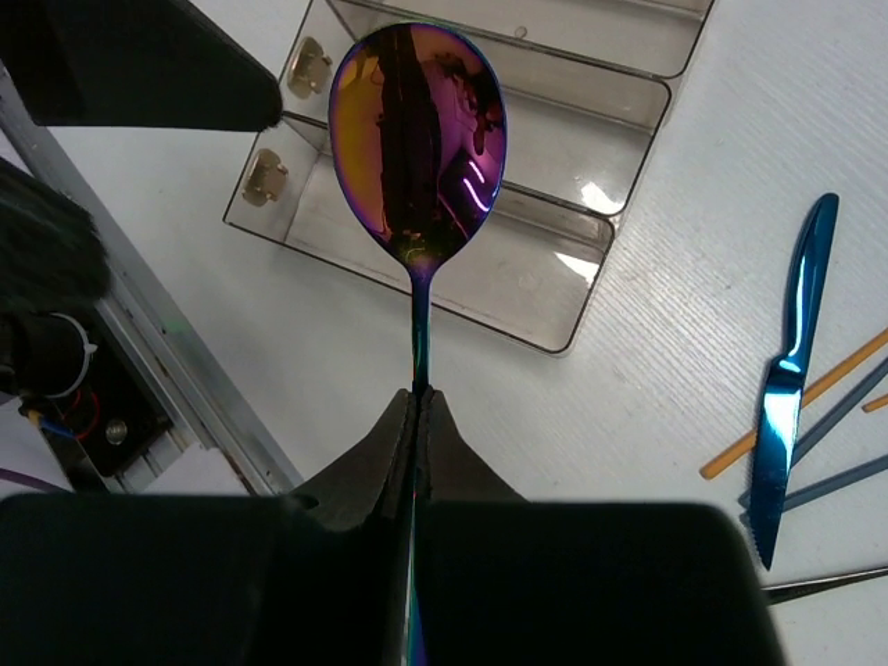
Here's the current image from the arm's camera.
the blue knife depth: 12.2 inches.
the blue knife end-to-end length: 7.9 inches.
